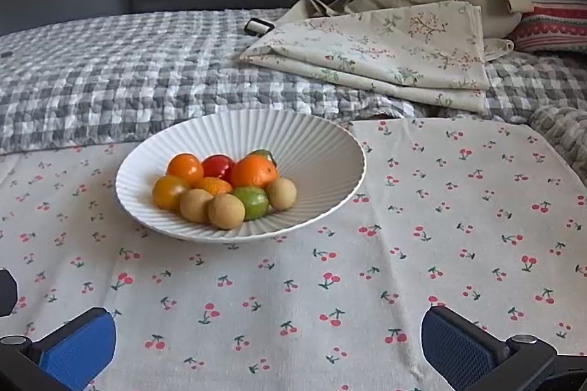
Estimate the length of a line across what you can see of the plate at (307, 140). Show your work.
Real size ≈ 21.2 cm
Edge pixels: (117, 197), (365, 155)
Size in pixels = √((365 − 117)² + (197 − 155)²) = 252 px
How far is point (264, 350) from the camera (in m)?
0.285
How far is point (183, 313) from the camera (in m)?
0.319
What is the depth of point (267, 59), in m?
0.565
